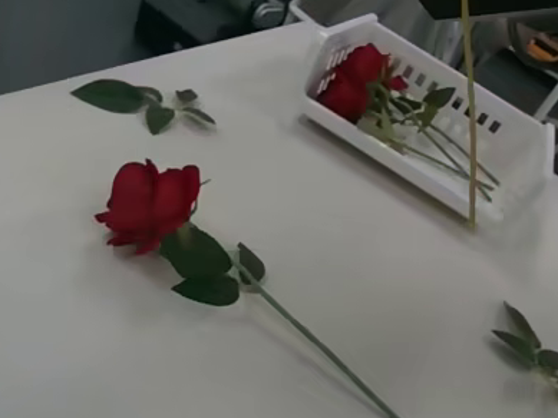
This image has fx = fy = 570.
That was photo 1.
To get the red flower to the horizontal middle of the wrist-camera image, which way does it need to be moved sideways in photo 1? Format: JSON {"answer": "right"}
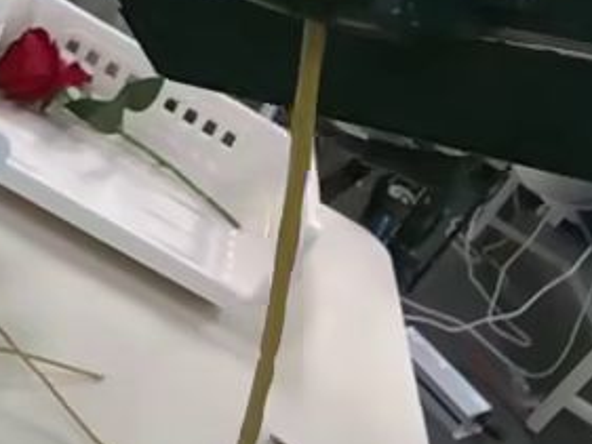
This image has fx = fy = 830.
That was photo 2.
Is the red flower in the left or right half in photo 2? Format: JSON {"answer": "left"}
